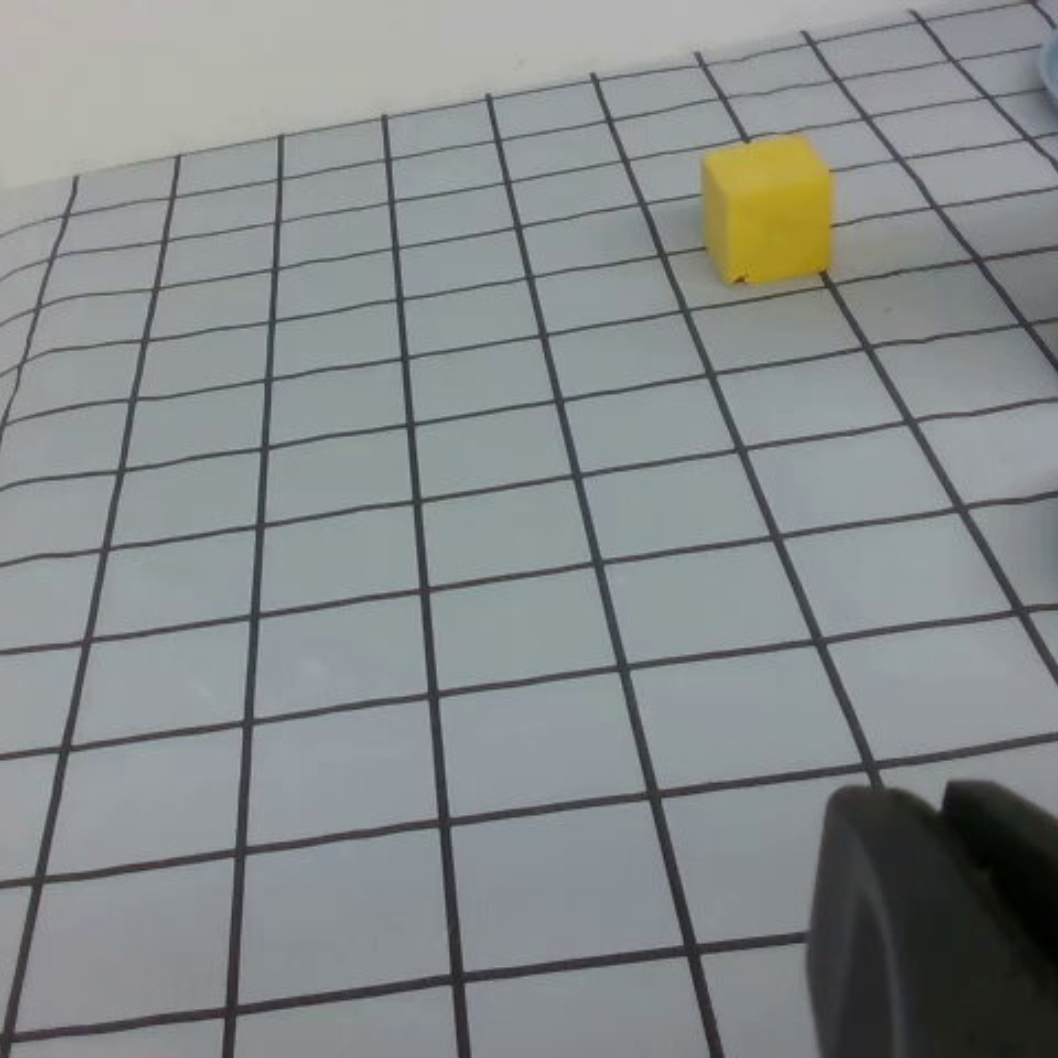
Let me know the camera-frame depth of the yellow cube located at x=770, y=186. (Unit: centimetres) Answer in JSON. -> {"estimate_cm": 45.4}
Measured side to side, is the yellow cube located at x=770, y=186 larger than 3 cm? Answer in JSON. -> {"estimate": true}
